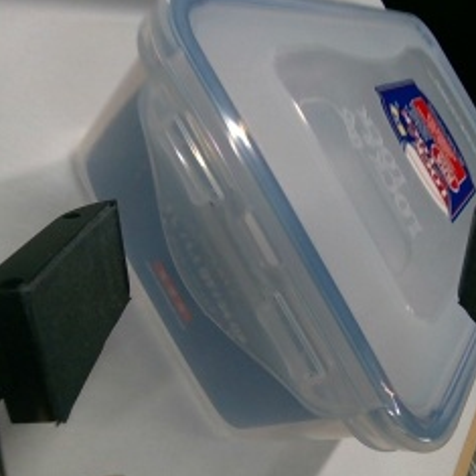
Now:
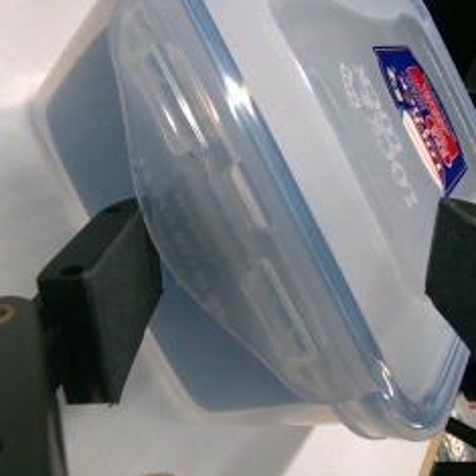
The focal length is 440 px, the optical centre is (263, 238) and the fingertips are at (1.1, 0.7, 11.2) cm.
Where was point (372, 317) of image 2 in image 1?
[376, 341]
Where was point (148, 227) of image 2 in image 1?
[176, 264]
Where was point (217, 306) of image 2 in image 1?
[239, 333]
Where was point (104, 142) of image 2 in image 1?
[137, 191]
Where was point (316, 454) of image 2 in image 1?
[344, 468]
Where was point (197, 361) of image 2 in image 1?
[226, 382]
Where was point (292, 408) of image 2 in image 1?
[315, 424]
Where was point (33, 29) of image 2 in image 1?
[76, 93]
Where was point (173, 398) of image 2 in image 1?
[204, 415]
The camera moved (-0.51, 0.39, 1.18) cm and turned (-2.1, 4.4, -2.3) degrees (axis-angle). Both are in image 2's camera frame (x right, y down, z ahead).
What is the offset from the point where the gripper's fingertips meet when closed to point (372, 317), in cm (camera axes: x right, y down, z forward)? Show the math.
Same point in image 1: (376, 341)
Lens distortion: small
With the camera's turn undone = (376, 341) rotated by (2.1, -4.4, 2.3) degrees = (336, 326)
Parallax in x = 336 - 372 = -36 px
Pixels from centre = 336 - 263 = 73 px
Depth = (focal length * move right - pixels from centre * move ahead) / parallax = (440 * (-0.51) - 73 * 1.18) / (-36) = (-224.4 - 86.14) / (-36) = -310.54 / (-36) = 8.6 cm
Right of the camera = (x - centre x) * depth / focal length = (372 - 263) * 8.6 / 440 = 2.1 cm
Down from the camera = (y - centre y) * depth / focal length = (317 - 238) * 8.6 / 440 = 1.5 cm
From the fingertips = (right, down, depth) - fingertips = (2.1, 1.5, 8.6) - (1.1, 0.7, 11.2) = (1.0, 0.8, -2.6) cm
Is that point where the fingertips would close? maybe
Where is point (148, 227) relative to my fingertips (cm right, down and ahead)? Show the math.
Same point in image 1: (176, 264)
Lens distortion: small
With the camera's turn undone = (176, 264) rotated by (2.1, -4.4, 2.3) degrees = (140, 244)
Parallax in y = 244 - 227 = 17 px
Pixels from centre = 244 - 238 = 6 px
Depth = (focal length * move down - pixels from centre * move ahead) / parallax = (440 * 0.39 - 6 * 1.18) / 17 = (171.6 - 7.08) / 17 = 164.52 / 17 = 9.7 cm
Right of the camera = (x - centre x) * depth / focal length = (148 - 263) * 9.7 / 440 = -2.5 cm
Down from the camera = (y - centre y) * depth / focal length = (227 - 238) * 9.7 / 440 = -0.2 cm
From the fingertips = (right, down, depth) - fingertips = (-2.5, -0.2, 9.7) - (1.1, 0.7, 11.2) = (-3.6, -0.9, -1.5) cm
Is that point where the fingertips would close? maybe
